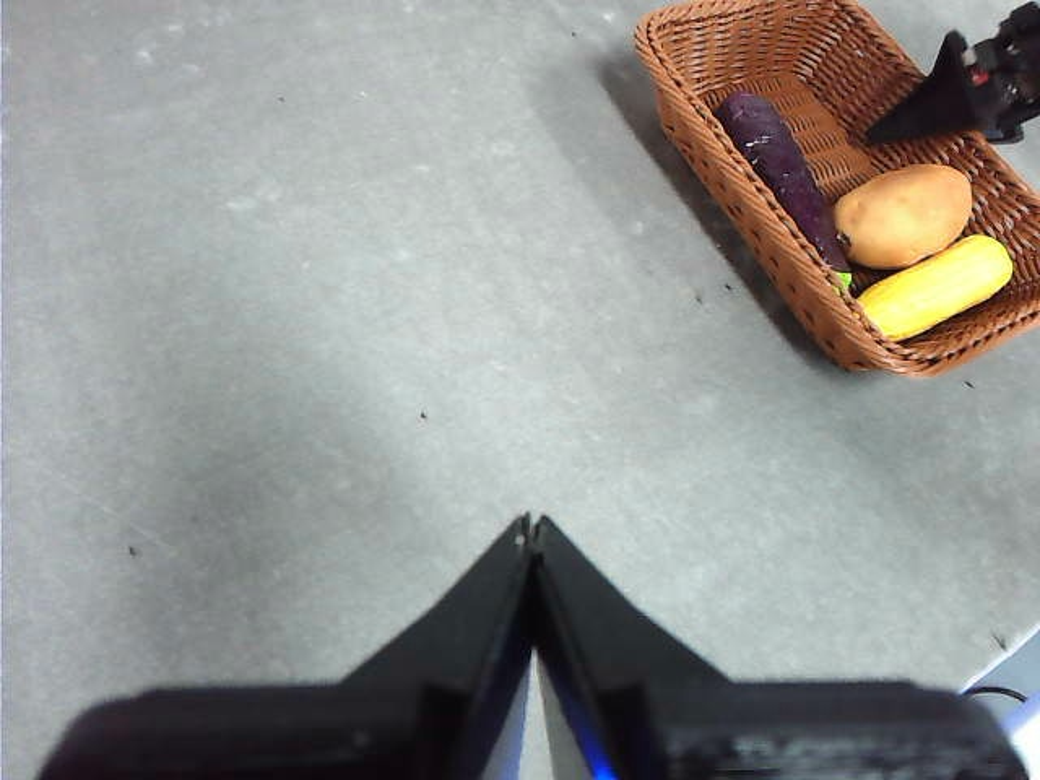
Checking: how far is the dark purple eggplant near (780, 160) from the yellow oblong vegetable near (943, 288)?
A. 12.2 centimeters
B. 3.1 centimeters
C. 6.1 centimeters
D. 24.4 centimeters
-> A
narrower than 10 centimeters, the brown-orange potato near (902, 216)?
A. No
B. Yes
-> B
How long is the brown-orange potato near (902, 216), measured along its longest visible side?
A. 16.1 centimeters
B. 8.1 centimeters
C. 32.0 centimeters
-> B
